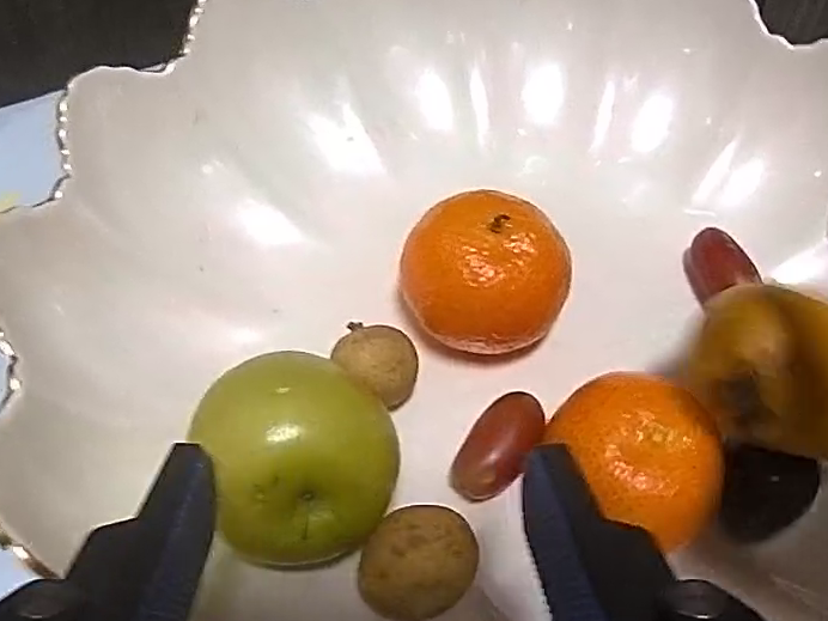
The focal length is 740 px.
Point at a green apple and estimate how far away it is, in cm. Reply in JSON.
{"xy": [300, 444], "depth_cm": 14.8}
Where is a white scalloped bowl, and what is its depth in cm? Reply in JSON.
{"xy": [233, 207], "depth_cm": 23.4}
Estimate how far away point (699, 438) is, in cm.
15.3
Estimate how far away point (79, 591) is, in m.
0.078
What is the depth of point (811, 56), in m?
0.216
